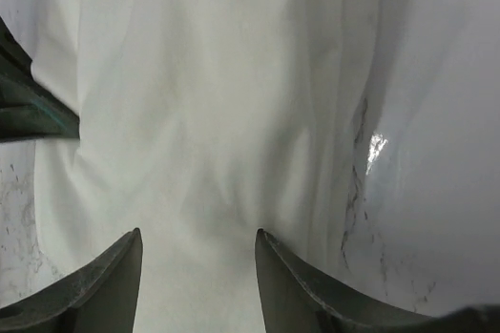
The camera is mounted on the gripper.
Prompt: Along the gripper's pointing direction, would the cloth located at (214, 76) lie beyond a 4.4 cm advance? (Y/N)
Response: Y

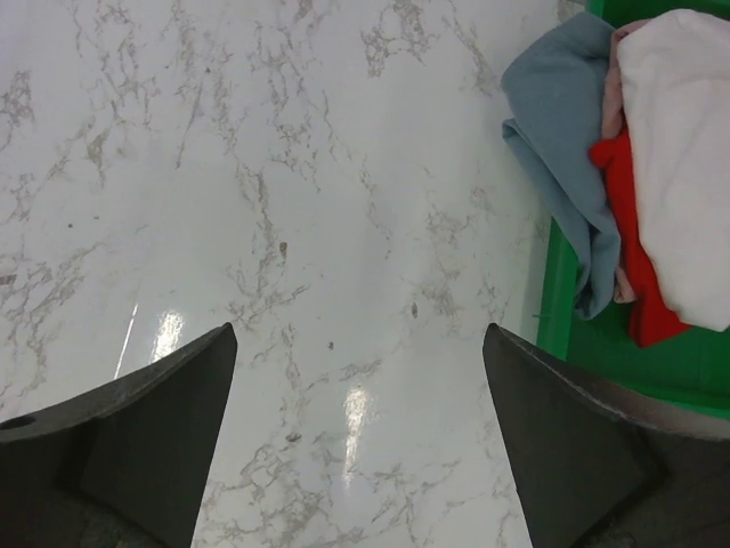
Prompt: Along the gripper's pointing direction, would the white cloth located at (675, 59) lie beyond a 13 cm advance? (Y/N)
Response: Y

